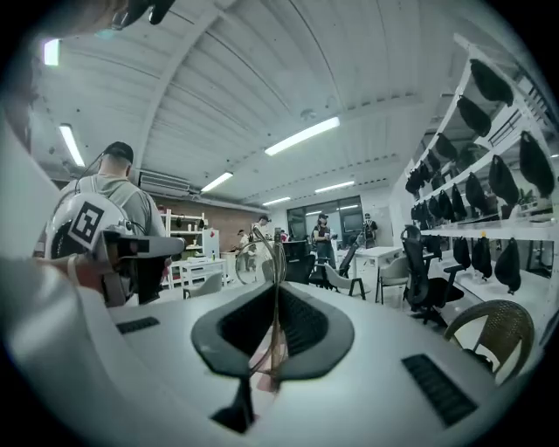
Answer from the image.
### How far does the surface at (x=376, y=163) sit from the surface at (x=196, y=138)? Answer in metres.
4.118 m.

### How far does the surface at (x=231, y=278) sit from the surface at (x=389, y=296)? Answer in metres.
3.695 m.

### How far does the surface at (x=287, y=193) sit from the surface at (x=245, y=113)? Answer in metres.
3.101 m.

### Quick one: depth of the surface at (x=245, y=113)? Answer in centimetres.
157.7 cm.

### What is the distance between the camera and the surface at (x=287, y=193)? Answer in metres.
4.504 m.

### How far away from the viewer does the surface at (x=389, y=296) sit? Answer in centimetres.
162.0 cm.

